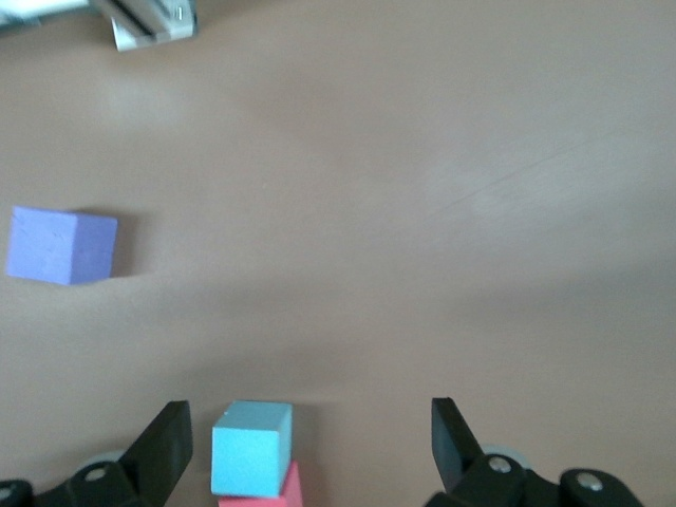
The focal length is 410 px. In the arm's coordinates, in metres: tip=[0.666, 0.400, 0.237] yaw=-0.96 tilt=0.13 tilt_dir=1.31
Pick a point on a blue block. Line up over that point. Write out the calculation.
Blue block: at (57, 247)
Where the gripper would land: (347, 311)
Error right in the picture ≈ -0.248 m
Error up in the picture ≈ 0.065 m
Picture right, in the arm's axes = (cos(yaw), sin(yaw)) = (cos(-0.96), sin(-0.96)) = (0.574, -0.819)
Picture up, in the arm's axes = (-sin(yaw), cos(yaw)) = (0.819, 0.574)
Move = error right × picture right + error up × picture up = -0.248 × (0.574, -0.819) + 0.065 × (0.819, 0.574) = (-0.089, 0.240) m
Goal = tip + move = (0.666, 0.400) + (-0.089, 0.240) = (0.577, 0.640) m
Length of the move = √((-0.089)² + 0.240²) = 0.256 m
Lined up to begin with (within 0.02 m)? 0.256 ≥ 0.02, so no
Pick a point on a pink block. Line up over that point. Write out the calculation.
Pink block: at (292, 490)
Where the gripper would land: (347, 311)
Error right in the picture ≈ -0.052 m
Error up in the picture ≈ -0.163 m
Picture right, in the arm's axes = (cos(yaw), sin(yaw)) = (cos(-0.96), sin(-0.96)) = (0.574, -0.819)
Picture up, in the arm's axes = (-sin(yaw), cos(yaw)) = (0.819, 0.574)
Move = error right × picture right + error up × picture up = -0.052 × (0.574, -0.819) + (-0.163) × (0.819, 0.574) = (-0.163, -0.051) m
Goal = tip + move = (0.666, 0.400) + (-0.163, -0.051) = (0.503, 0.349) m
Length of the move = √((-0.163)² + (-0.051)²) = 0.171 m
Lined up to begin with (within 0.02 m)? 0.171 ≥ 0.02, so no
